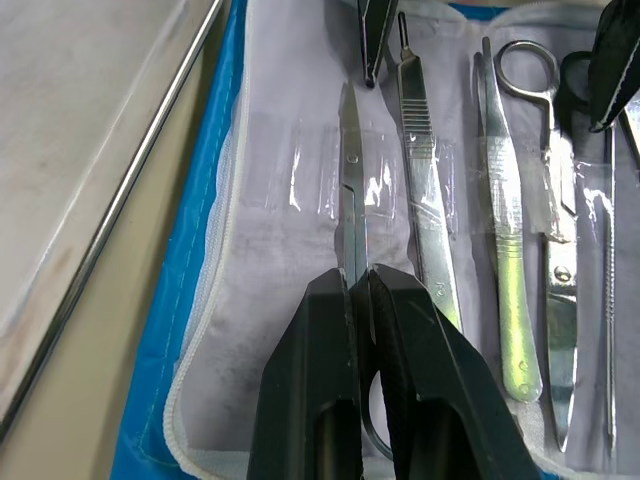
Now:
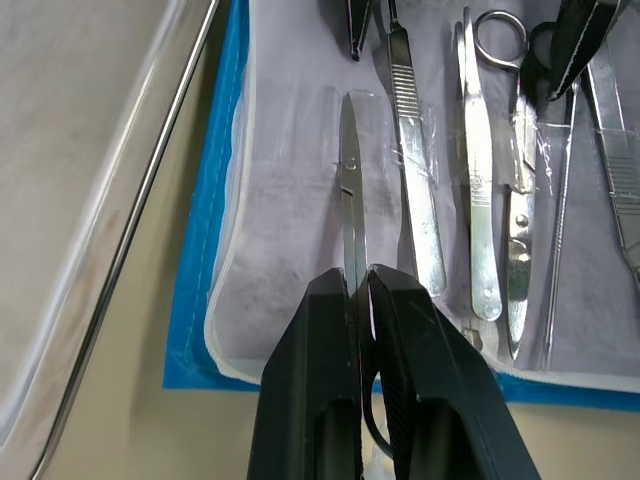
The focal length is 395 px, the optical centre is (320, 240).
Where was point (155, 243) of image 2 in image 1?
[121, 297]
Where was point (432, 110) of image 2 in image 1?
[449, 148]
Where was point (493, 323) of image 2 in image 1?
[534, 406]
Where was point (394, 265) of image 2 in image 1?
hidden
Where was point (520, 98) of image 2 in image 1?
[553, 132]
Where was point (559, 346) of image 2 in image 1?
[624, 438]
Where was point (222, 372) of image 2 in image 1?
[183, 469]
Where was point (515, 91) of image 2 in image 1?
[547, 125]
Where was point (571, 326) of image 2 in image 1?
[636, 414]
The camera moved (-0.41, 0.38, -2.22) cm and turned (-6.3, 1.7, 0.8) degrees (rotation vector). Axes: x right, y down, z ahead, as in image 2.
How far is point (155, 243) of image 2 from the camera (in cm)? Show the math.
Match in image 1: (121, 297)
Lens distortion: small
Corrected for the turn = (121, 297) rotated by (6.3, -1.7, -0.8) degrees = (109, 257)
Disparity in x = 109 - 155 = -46 px
Pixels from centre = 109 - 320 = -211 px
Depth = (focal length * move right - pixels from centre * move ahead) / disparity = (395 * (-0.41) - (-211) * (-2.22)) / (-46) = (-161.95 - 468.42) / (-46) = -630.37 / (-46) = 13.7 cm
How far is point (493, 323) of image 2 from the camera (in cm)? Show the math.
Match in image 1: (534, 406)
Lens distortion: small
Corrected for the turn = (534, 406) rotated by (6.3, -1.7, -0.8) degrees = (513, 352)
Disparity in y = 352 - 323 = 29 px
Pixels from centre = 352 - 240 = 112 px
Depth = (focal length * move down - pixels from centre * move ahead) / disparity = (395 * 0.38 - 112 * (-2.22)) / 29 = (150.1 - (-248.64)) / 29 = 398.74 / 29 = 13.7 cm
